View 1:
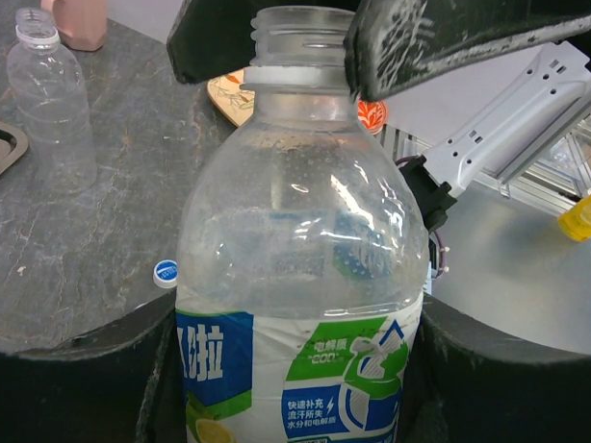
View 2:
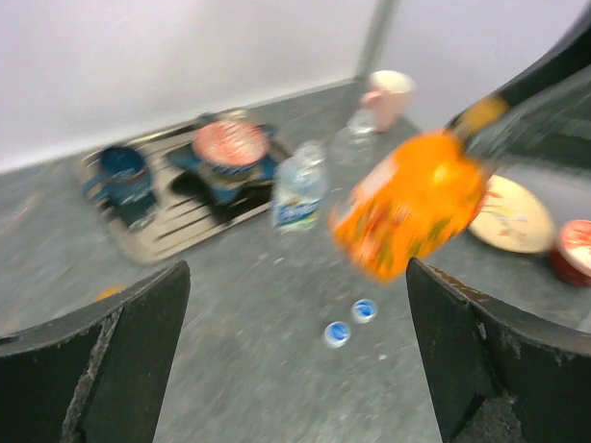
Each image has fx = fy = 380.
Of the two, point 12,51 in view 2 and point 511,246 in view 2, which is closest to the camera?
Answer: Point 12,51 in view 2.
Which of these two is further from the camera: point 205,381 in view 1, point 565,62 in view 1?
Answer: Point 565,62 in view 1.
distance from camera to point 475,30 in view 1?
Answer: 8.1 centimeters.
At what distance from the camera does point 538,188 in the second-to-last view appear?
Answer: 83.1 centimeters.
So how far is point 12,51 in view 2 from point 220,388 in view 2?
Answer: 52.9 centimeters.
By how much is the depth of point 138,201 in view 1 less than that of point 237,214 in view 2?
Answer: 12.5 centimeters.
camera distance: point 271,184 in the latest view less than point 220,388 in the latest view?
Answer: No.
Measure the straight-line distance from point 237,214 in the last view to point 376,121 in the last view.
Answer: 38.7 centimeters.
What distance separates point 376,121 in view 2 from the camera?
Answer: 80.6 centimeters.
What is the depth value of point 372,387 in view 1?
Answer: 8.2 centimeters.
